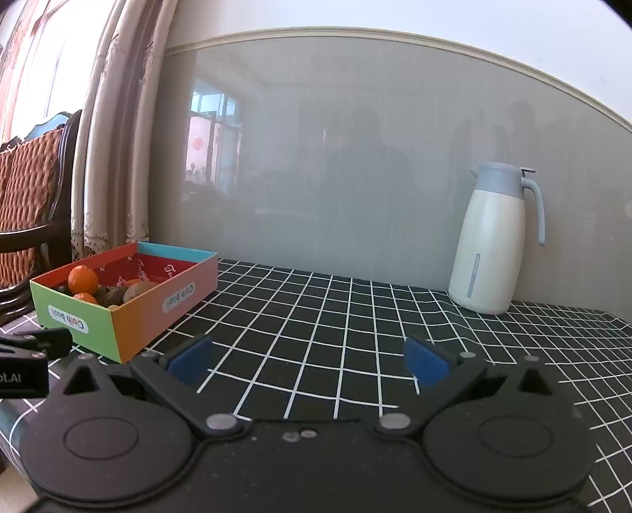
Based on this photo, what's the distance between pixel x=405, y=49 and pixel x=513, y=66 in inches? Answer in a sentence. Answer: As the crow flies, pixel x=405, y=49 to pixel x=513, y=66 is 10.0 in.
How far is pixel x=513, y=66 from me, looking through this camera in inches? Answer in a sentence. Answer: From the viewpoint of this photo, pixel x=513, y=66 is 16.2 in away.
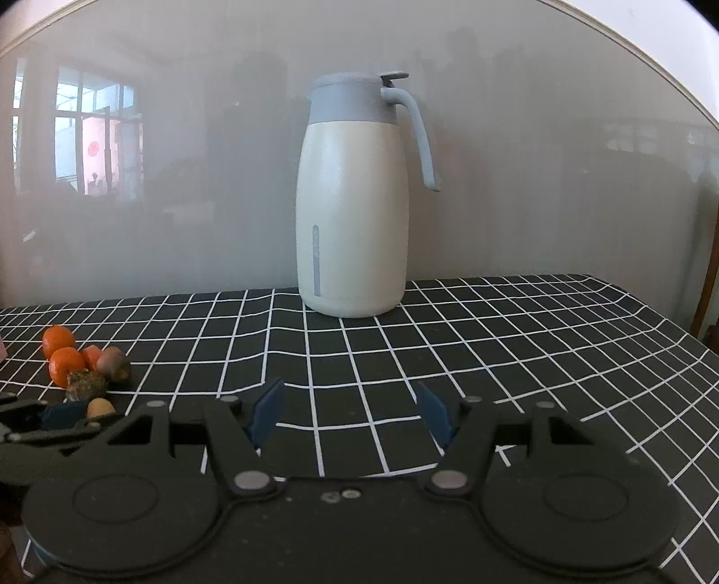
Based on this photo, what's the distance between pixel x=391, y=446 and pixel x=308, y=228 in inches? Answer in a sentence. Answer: As the crow flies, pixel x=391, y=446 to pixel x=308, y=228 is 9.1 in.
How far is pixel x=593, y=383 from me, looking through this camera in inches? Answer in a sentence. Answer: From the viewpoint of this photo, pixel x=593, y=383 is 9.6 in away.
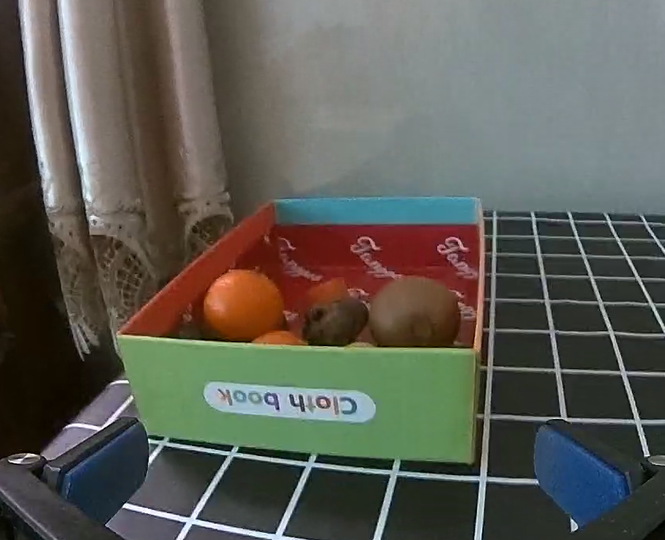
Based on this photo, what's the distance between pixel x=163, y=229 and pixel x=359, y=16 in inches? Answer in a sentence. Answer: As the crow flies, pixel x=163, y=229 to pixel x=359, y=16 is 13.1 in.
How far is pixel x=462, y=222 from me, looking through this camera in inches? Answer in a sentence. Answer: From the viewpoint of this photo, pixel x=462, y=222 is 17.4 in away.
